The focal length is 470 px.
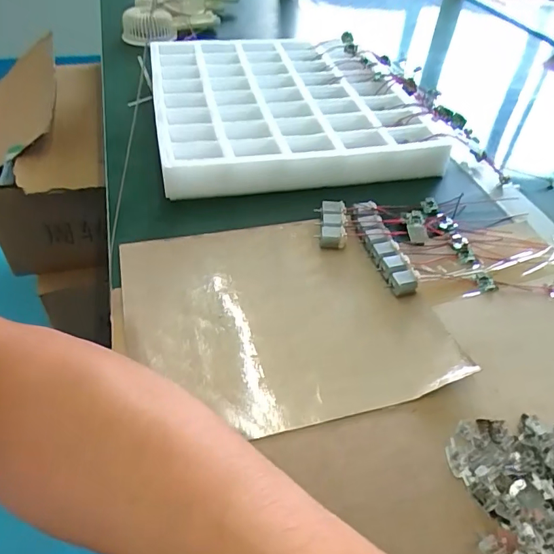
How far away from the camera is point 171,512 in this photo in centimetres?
21.1

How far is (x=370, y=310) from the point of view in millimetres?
382

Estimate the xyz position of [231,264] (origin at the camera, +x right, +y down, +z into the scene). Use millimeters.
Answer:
(-41, -11, 418)

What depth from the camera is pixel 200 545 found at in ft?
0.66

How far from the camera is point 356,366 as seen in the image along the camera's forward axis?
13.59 inches

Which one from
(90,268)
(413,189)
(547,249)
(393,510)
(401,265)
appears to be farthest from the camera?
(90,268)

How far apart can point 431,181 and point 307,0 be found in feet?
2.42

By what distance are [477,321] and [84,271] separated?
3.201 ft

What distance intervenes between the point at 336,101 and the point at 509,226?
250 millimetres

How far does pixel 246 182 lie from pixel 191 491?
13.05 inches

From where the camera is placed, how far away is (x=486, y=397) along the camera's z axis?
327 mm

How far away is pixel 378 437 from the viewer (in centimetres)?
30.8

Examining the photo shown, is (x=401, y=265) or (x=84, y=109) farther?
(x=84, y=109)

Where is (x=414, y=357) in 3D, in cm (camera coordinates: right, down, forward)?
(10.2, 6.0, 34.8)

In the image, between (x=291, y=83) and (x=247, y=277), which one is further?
(x=291, y=83)

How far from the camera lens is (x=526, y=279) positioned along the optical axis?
1.367 ft

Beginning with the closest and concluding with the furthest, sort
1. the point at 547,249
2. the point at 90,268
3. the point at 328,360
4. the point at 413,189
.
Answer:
the point at 328,360 → the point at 547,249 → the point at 413,189 → the point at 90,268

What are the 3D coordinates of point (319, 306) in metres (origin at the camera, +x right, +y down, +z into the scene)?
(0.035, 0.024, 0.384)

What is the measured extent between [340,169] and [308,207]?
0.06m

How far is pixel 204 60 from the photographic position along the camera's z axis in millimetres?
622

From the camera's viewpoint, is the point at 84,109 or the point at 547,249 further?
the point at 84,109

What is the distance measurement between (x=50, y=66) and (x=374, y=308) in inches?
41.96

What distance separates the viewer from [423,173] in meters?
0.52
